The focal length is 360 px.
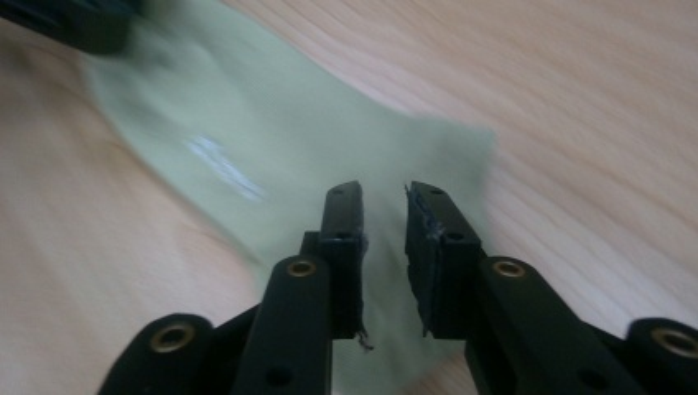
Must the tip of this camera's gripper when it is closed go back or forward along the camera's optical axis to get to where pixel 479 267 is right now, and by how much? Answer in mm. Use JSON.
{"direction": "back", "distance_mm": 40}

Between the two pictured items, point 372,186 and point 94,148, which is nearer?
point 372,186

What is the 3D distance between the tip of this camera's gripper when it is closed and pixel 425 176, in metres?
0.026

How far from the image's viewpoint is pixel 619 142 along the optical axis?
13.9cm

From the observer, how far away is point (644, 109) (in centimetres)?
14.3

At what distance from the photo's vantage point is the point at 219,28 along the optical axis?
17.5cm

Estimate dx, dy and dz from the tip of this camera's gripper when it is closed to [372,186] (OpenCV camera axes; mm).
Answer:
(0, -10, 13)

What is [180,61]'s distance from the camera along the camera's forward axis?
17.1 cm

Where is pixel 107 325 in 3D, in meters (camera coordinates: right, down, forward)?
(-0.089, 0.047, 0.131)

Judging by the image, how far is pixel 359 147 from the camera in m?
0.135

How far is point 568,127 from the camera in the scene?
143mm

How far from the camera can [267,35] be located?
0.563 feet

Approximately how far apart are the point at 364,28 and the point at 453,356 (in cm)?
14.5

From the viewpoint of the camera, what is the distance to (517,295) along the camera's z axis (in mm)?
64

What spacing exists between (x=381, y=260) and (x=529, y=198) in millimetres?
65

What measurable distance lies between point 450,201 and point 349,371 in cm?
5.3

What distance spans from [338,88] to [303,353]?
0.126 metres

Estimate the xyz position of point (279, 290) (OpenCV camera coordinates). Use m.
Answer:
(-0.013, 0.017, 0.066)

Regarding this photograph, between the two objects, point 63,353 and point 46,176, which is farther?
point 46,176

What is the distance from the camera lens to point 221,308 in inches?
5.07

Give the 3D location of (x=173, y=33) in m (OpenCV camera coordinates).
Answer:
(-0.086, -0.080, 0.175)

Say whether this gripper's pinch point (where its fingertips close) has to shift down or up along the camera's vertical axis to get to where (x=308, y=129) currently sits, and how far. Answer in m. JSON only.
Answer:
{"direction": "up", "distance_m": 0.034}

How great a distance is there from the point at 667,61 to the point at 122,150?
237mm

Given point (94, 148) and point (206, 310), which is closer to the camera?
point (206, 310)

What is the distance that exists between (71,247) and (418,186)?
5.53 inches
